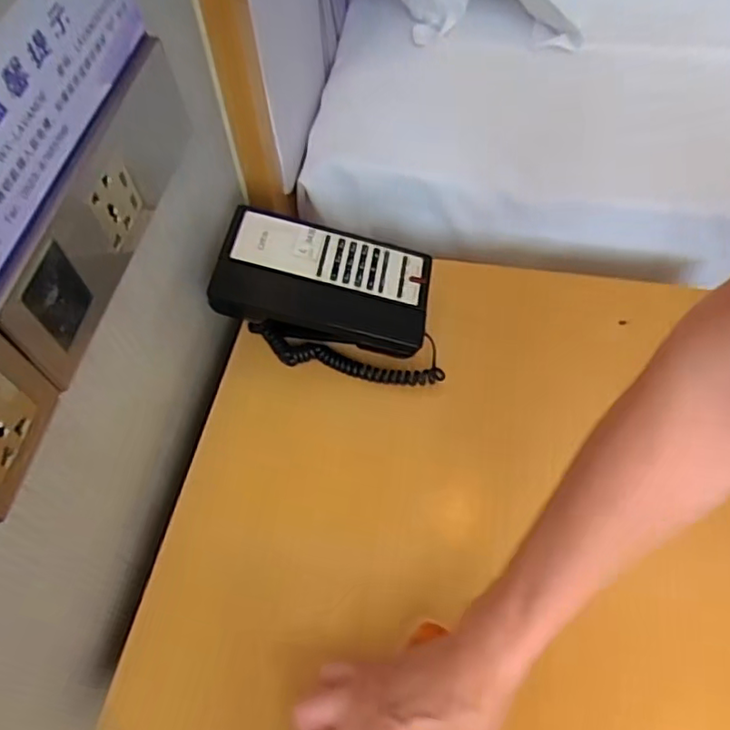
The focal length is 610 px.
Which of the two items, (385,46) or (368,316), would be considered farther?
(385,46)

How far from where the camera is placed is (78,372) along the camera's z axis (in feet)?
1.358

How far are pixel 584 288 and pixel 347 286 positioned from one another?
0.823 ft

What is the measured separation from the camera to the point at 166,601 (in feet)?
1.514

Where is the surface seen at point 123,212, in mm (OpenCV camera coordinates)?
(-172, -108, 434)

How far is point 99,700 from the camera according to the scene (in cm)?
48.9

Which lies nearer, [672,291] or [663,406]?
[663,406]

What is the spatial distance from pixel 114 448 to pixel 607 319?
48.6cm

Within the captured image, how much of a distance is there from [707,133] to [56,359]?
2.385 feet

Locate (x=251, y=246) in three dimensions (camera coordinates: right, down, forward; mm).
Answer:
(-108, -113, 580)

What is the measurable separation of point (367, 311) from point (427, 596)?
0.858 feet

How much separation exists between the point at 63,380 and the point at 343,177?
1.467 feet

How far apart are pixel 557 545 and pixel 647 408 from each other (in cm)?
10.0

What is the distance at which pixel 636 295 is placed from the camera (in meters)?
0.629

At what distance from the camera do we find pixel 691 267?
69.6 cm

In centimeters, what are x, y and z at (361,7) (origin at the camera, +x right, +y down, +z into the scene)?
(-0.4, -49.1, 83.7)

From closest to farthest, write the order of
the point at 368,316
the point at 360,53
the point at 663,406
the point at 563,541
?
1. the point at 663,406
2. the point at 563,541
3. the point at 368,316
4. the point at 360,53

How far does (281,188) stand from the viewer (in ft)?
2.423

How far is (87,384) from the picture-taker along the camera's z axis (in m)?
0.427

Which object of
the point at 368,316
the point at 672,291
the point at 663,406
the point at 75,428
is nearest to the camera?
the point at 663,406

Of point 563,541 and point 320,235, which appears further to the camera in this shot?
point 320,235

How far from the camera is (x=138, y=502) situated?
528 mm

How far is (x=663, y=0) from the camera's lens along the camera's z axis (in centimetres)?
128.4
